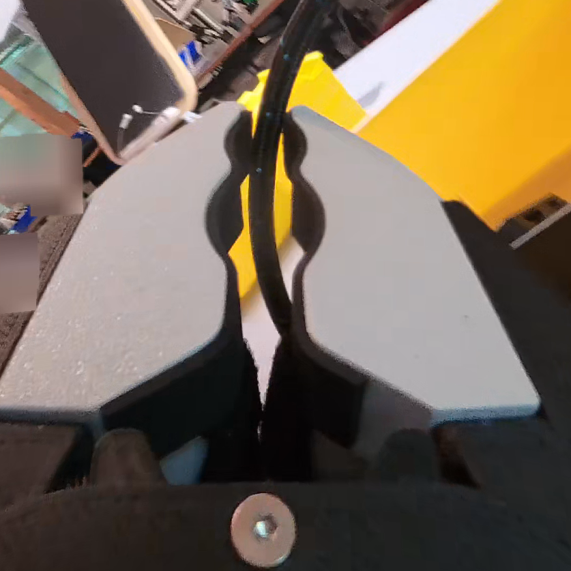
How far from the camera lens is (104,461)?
0.064 m

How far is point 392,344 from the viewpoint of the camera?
0.075 metres

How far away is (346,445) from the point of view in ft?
0.269

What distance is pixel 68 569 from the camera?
2.12 inches

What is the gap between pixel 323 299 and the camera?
80 millimetres

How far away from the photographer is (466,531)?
0.057 meters

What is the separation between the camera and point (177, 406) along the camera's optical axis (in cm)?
7.3

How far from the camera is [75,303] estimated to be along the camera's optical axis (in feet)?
0.257

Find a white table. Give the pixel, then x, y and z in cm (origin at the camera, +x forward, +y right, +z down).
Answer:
(415, 36), at (65.6, 16.8, -32.3)
